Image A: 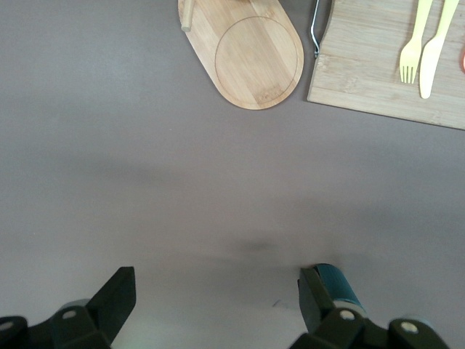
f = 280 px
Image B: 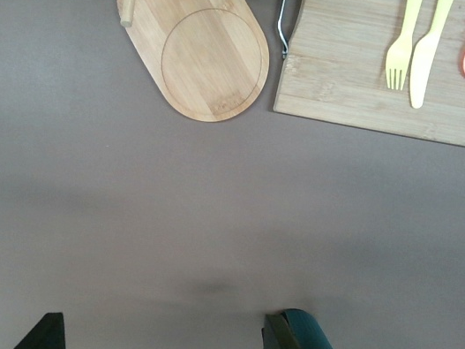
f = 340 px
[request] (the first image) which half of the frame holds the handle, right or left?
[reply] Right.
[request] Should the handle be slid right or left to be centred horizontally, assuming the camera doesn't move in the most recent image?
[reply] Left.
